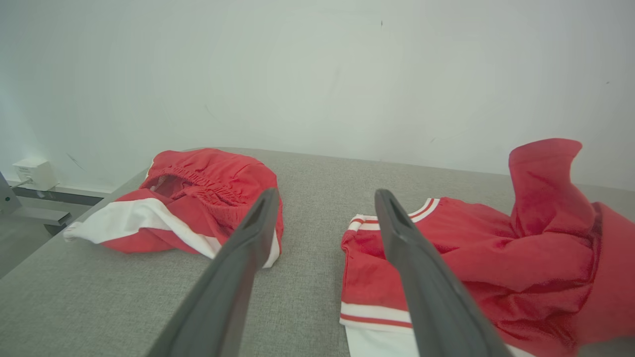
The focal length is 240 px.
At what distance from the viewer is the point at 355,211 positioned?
30.4 cm

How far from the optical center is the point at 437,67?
0.545 m

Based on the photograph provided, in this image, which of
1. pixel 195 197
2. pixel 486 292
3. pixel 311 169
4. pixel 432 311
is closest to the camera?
pixel 432 311

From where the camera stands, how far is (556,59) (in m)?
0.520

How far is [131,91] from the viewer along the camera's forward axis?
1.997ft

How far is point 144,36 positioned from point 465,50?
75.0 centimetres

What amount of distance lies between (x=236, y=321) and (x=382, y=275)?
0.515 feet

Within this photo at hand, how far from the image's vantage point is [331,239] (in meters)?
0.262

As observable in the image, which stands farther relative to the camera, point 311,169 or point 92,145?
point 92,145

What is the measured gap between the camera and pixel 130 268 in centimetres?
22.2

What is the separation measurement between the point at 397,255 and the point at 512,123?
717 millimetres

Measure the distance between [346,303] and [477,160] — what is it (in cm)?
63.4

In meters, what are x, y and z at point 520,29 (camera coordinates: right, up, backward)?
(0.443, 0.350, -0.498)

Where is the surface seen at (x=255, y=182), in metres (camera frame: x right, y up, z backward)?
(-0.076, 0.007, -0.288)

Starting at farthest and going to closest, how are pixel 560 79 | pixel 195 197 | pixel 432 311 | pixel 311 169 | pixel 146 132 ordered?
pixel 146 132, pixel 560 79, pixel 311 169, pixel 195 197, pixel 432 311

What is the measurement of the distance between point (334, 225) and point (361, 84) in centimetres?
42.3

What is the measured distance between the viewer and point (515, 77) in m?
0.545

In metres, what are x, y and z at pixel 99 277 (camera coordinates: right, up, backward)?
(-0.204, -0.084, -0.213)

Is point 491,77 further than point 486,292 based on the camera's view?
Yes

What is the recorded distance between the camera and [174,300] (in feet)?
0.658

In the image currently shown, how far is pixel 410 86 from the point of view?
0.570 metres

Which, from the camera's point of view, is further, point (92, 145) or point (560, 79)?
point (92, 145)

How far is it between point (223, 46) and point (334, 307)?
1.981ft
